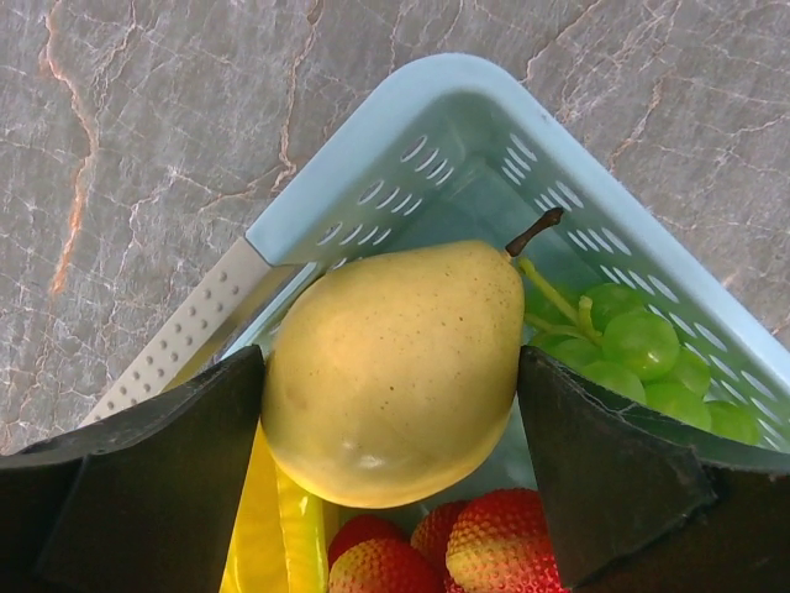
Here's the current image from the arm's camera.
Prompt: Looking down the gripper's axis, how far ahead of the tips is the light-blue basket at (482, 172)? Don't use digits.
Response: seven centimetres

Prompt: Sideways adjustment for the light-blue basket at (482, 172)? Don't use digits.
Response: right three centimetres

